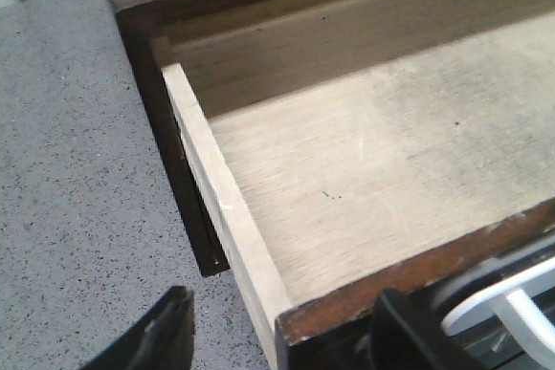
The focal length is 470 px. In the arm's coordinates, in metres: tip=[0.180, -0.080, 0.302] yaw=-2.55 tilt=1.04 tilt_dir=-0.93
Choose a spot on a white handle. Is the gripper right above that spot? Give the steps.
White handle: at (521, 311)
Going straight down, the gripper lands at: (283, 334)
Error right in the image ≈ 0.076 m
Error up in the image ≈ 0.018 m
Image right, in the arm's axes = (cos(yaw), sin(yaw)) = (cos(-2.55), sin(-2.55)) = (-0.830, -0.558)
Image up, in the arm's axes = (-sin(yaw), cos(yaw)) = (0.558, -0.830)
Move = error right · image right + error up · image up = 0.076 · (-0.830, -0.558) + 0.018 · (0.558, -0.830) = (-0.053, -0.057) m
Target = tip + move = (0.180, -0.080) + (-0.053, -0.057) = (0.127, -0.137) m
Distance to move = √((-0.053)² + (-0.057)²) = 0.078 m
Lined up (within 0.02 m)? 0.078 ≥ 0.02, so no
